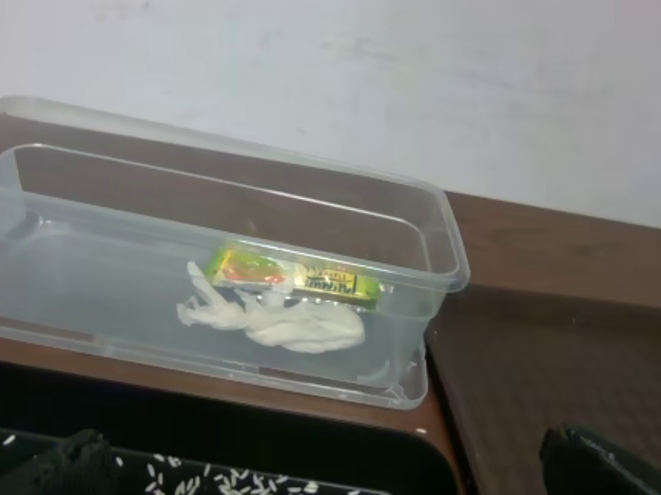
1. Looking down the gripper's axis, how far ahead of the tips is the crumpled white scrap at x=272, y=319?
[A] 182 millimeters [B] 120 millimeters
[A]
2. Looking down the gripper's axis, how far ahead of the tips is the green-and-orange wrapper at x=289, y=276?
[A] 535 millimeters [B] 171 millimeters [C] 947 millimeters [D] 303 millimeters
[B]
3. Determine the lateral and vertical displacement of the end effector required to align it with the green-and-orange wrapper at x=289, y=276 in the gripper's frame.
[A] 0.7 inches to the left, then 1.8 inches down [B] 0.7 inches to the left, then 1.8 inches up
[A]
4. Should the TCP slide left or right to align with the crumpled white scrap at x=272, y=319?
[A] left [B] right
[A]
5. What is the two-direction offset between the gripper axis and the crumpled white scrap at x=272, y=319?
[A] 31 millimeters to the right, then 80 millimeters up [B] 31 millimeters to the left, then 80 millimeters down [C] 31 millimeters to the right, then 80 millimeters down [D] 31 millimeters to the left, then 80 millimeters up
[B]
